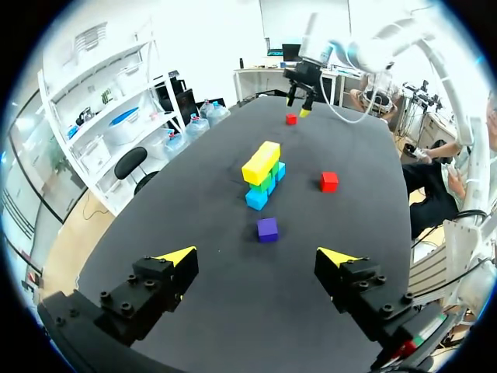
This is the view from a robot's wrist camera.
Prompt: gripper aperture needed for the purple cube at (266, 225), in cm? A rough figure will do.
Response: approx. 3 centimeters

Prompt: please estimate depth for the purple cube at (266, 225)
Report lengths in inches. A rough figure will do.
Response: approx. 10 inches

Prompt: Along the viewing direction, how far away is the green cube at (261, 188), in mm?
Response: approx. 289 millimeters

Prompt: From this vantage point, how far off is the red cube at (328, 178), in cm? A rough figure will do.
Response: approx. 31 centimeters

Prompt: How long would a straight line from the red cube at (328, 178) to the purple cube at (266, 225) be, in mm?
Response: approx. 165 millimeters

